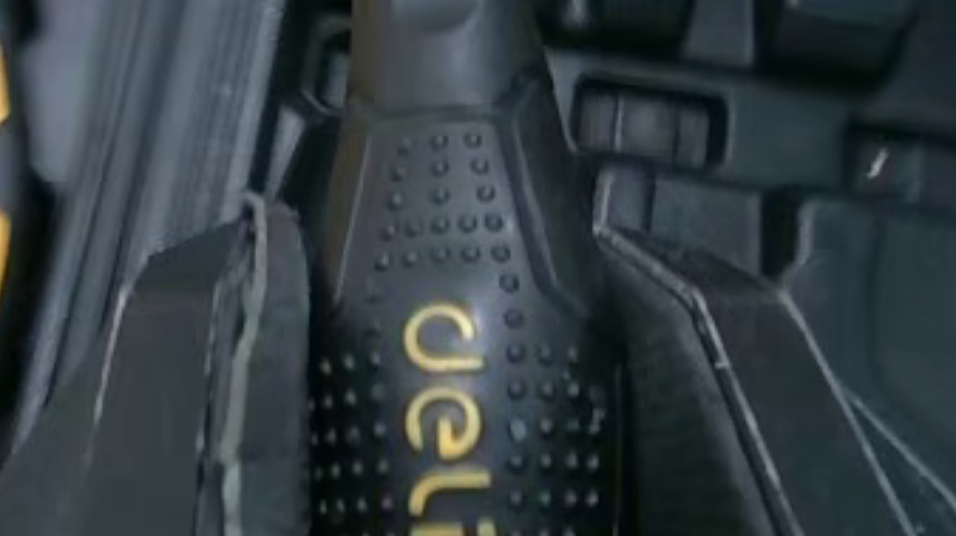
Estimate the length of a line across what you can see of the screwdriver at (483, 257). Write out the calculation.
Real span ≈ 2.0 cm
Edges: (318, 261), (596, 255)
Span in pixels = √((596 − 318)² + (261 − 255)²) = 278 px
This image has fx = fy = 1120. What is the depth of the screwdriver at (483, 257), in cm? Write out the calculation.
Depth = focal length × real span / span in pixels = 1120 × 2.0 / 278 = 8.1 cm
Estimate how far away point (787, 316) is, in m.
0.07
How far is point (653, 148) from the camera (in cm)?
18.0
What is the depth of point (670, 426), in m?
0.07
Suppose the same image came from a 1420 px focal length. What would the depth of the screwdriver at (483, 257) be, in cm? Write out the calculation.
Depth = focal length × real span / span in pixels = 1420 × 2.0 / 278 = 10.2 cm
